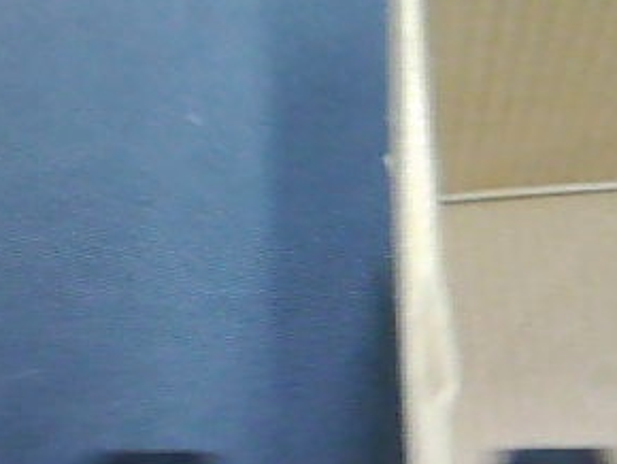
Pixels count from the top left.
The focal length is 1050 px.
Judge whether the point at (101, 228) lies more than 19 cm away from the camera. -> yes
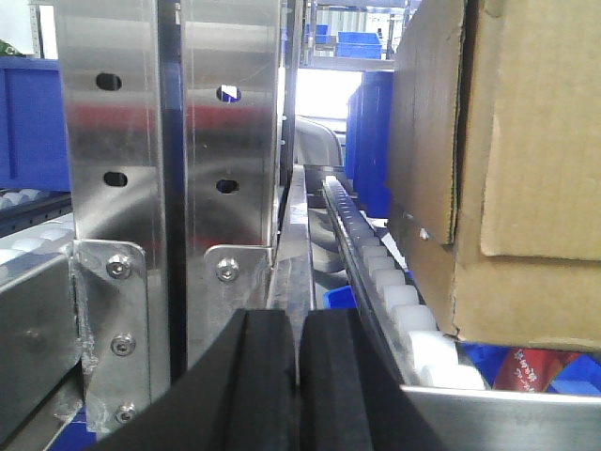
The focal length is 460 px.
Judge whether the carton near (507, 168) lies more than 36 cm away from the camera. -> no
